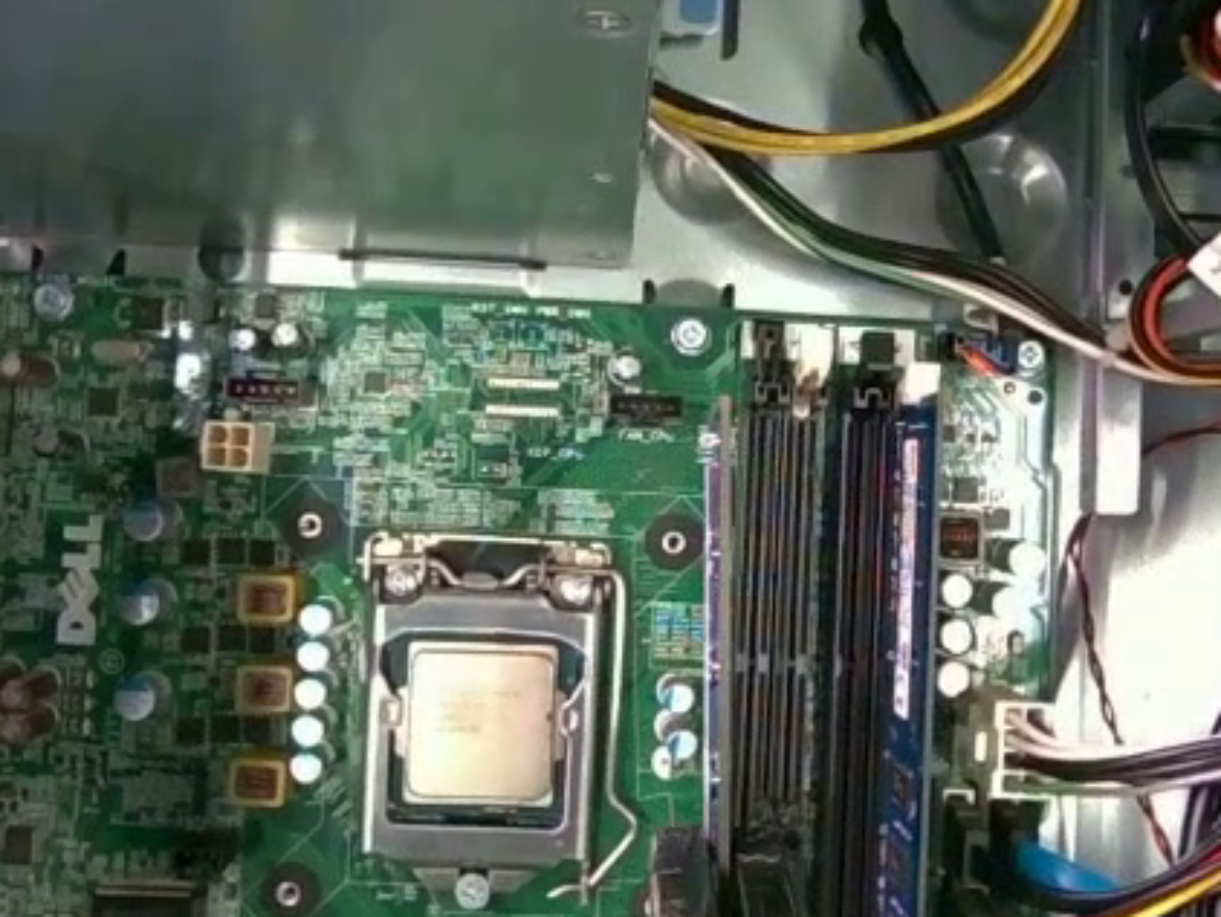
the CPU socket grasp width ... 4.6 cm
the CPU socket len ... 7.0 cm
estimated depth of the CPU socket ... 23.3 cm
